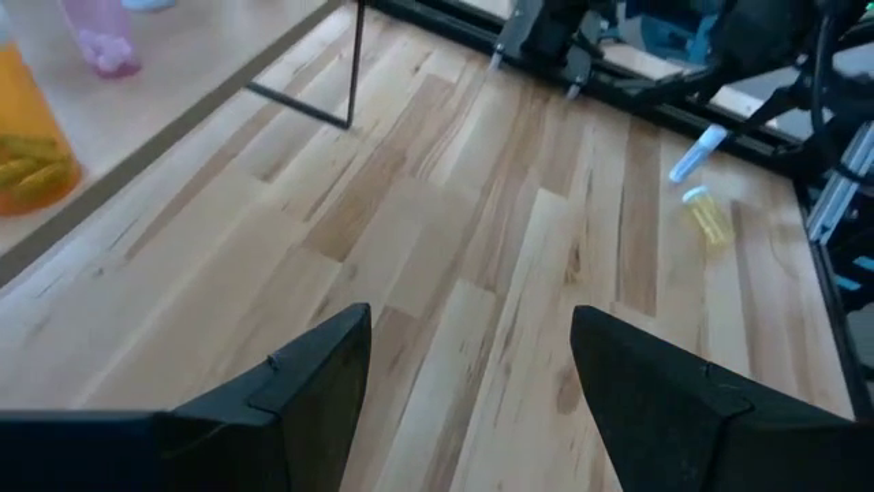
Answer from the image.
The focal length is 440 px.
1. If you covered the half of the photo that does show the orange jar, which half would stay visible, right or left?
Right.
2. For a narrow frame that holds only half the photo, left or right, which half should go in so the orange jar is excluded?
Right.
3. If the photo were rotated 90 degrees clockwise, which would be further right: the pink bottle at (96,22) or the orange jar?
The pink bottle.
